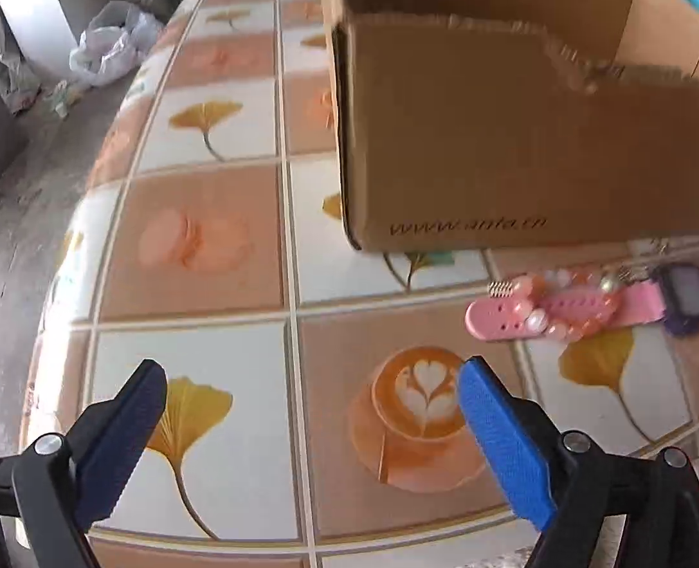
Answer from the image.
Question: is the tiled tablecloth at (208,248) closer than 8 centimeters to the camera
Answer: nope

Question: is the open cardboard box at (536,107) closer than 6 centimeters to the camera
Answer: nope

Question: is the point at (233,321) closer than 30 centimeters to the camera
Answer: yep

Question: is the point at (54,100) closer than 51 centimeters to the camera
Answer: nope

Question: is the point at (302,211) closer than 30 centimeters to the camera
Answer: yep

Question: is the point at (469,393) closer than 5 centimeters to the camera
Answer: nope

